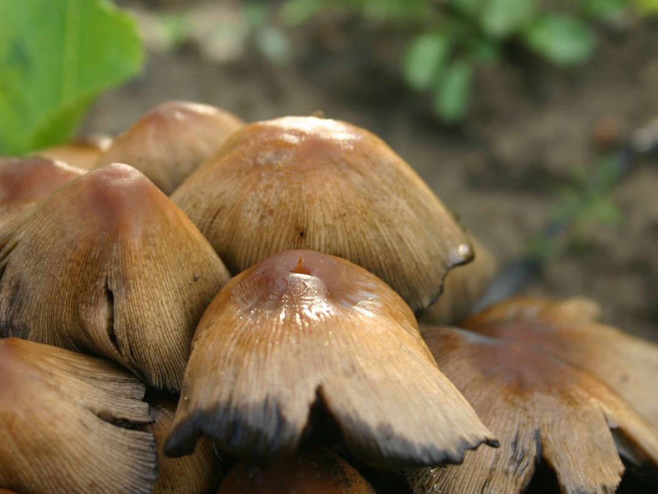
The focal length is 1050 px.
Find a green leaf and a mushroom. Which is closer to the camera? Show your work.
Green leaf: pixel (560, 39), depth ≈ 27.8 cm
Mushroom: pixel (318, 368), depth ≈ 12.1 cm
Comparison: 12.1 < 27.8
Closer to the camera: mushroom
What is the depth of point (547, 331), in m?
0.158
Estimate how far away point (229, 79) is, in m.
0.306
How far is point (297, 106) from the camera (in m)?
0.303
